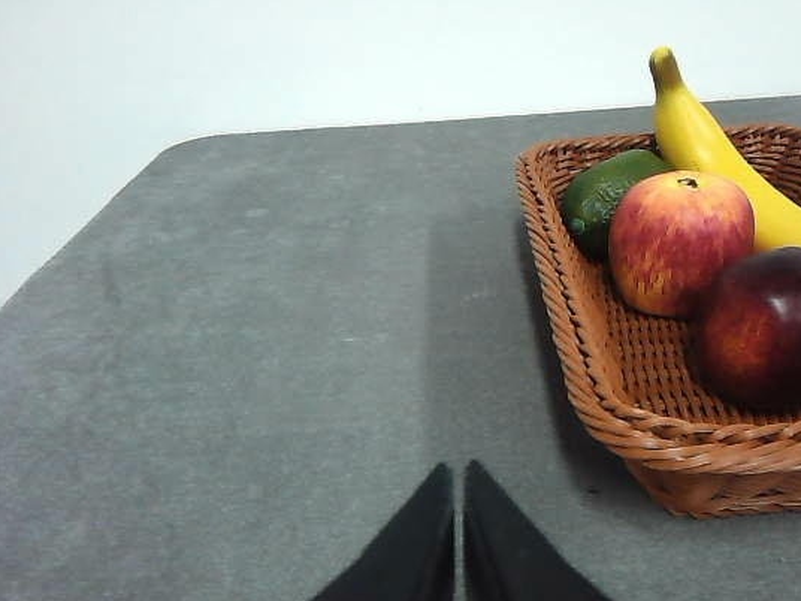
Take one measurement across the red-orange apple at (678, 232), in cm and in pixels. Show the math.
True span ≈ 7.4 cm
Endpoints: (620, 292), (729, 181)
Apparent span = sqrt((729 - 620)^2 + (292 - 181)^2) = 156 px
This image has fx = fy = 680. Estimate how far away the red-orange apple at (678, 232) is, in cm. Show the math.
Depth = focal length * true span / apparent span = 680 * 7.4 / 156 = 32.3 cm
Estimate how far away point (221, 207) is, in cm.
54.1
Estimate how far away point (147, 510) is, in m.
0.28
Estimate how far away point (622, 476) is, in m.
0.28
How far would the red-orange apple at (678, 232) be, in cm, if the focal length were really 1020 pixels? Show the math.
Depth = focal length * true span / apparent span = 1020 * 7.4 / 156 = 48.4 cm
